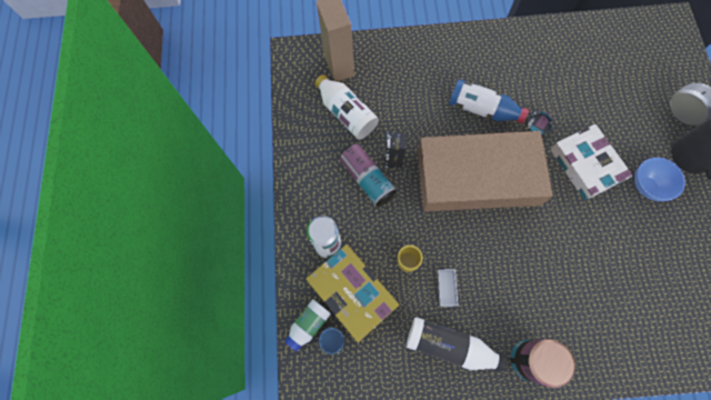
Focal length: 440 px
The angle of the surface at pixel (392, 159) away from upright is 0 degrees.
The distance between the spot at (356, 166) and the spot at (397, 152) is 89 mm.
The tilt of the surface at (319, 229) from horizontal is 0 degrees.
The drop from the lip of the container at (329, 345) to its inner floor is 21 mm.
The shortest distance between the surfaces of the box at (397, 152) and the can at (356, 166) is 18 mm.
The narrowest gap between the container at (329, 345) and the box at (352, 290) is 12 mm.
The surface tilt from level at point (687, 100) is 90 degrees.
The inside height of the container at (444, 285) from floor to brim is 15 mm.
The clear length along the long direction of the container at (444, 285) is 65 mm.
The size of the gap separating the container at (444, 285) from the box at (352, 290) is 81 mm.
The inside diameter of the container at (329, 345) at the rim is 43 mm.
